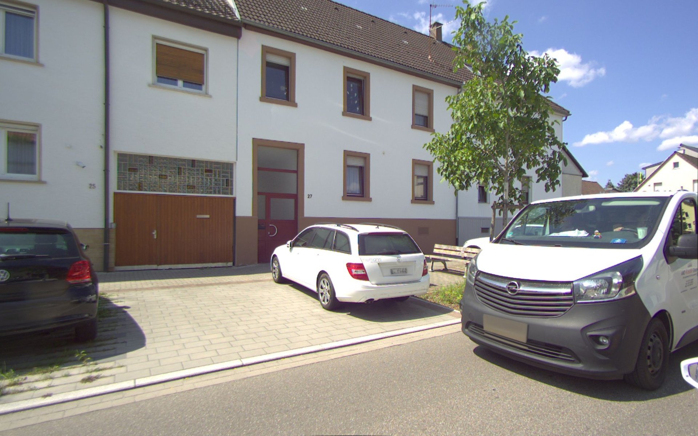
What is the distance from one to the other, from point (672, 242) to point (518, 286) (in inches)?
61.9

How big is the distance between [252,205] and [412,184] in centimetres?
738

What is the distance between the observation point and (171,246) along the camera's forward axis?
34.8 feet

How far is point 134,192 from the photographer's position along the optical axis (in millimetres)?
10121

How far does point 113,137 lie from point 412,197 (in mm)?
10649

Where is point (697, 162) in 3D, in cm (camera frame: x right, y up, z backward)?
(4204, 677, -4351)

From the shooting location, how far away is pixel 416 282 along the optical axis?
602 cm

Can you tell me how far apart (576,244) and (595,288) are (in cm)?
75

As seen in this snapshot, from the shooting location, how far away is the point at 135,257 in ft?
33.3

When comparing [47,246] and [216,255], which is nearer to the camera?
[47,246]

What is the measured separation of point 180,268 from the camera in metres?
10.3

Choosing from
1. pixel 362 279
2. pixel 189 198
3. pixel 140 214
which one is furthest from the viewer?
pixel 189 198

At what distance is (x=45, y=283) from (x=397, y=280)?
4556 millimetres

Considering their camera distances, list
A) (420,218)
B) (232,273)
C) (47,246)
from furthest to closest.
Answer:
(420,218), (232,273), (47,246)

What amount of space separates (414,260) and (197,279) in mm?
5181

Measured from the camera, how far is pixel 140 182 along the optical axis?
10.2 meters

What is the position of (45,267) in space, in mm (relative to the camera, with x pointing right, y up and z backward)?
(-3312, -489, -3868)

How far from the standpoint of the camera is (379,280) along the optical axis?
5.71 metres

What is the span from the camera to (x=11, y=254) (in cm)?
363

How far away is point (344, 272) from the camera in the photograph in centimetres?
561

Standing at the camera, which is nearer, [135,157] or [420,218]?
[135,157]

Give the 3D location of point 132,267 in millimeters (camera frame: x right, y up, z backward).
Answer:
(-6178, -1273, -10081)

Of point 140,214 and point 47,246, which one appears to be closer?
point 47,246
